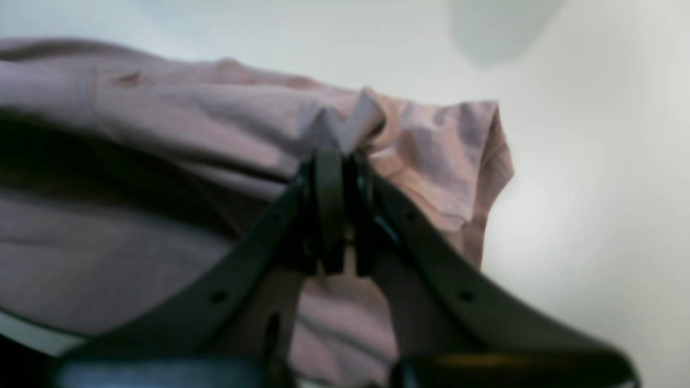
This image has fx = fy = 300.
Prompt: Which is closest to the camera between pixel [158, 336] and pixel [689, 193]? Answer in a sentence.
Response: That's pixel [158, 336].

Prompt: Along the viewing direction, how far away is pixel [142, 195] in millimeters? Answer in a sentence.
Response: The depth is 173 mm.

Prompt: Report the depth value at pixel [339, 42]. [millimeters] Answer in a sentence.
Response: The depth is 226 mm.

